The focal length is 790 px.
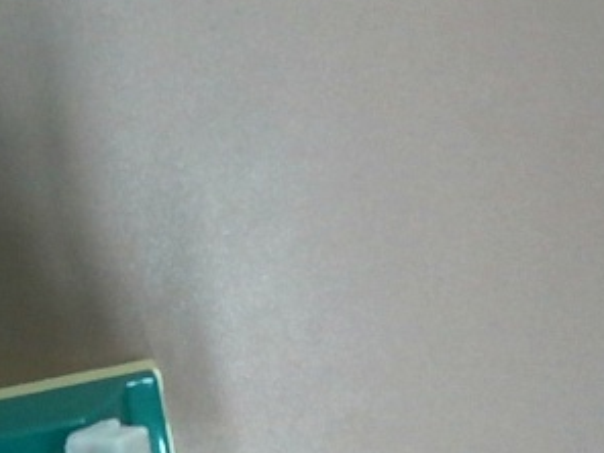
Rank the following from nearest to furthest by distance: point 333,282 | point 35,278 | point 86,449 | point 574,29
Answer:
point 86,449, point 35,278, point 333,282, point 574,29

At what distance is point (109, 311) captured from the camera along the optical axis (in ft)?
0.717

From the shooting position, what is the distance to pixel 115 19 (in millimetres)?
219

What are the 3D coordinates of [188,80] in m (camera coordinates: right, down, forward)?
(-0.033, -0.042, 0.225)

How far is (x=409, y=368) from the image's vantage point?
24.4 centimetres

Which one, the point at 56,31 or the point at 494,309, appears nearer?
the point at 56,31

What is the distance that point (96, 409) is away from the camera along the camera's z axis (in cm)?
17.9

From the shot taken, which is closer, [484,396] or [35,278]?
[35,278]

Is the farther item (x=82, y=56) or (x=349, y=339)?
(x=349, y=339)

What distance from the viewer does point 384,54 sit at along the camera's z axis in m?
0.242

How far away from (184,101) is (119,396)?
86 millimetres

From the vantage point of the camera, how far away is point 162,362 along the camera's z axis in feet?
0.731

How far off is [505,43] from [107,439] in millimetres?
172

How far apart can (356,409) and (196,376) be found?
50 mm

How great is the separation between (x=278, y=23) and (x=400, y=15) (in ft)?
0.126

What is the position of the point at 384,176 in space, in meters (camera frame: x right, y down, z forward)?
(0.024, -0.015, 0.242)

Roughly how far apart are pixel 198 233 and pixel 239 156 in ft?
0.084

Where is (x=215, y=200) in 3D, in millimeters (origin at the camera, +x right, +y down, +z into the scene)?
(-25, -7, 227)

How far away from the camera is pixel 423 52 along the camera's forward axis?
0.804 ft

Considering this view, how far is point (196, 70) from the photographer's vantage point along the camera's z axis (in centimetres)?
22.5

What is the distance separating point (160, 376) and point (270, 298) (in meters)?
0.043

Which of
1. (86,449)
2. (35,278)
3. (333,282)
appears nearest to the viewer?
(86,449)

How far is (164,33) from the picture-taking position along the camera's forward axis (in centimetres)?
22.3
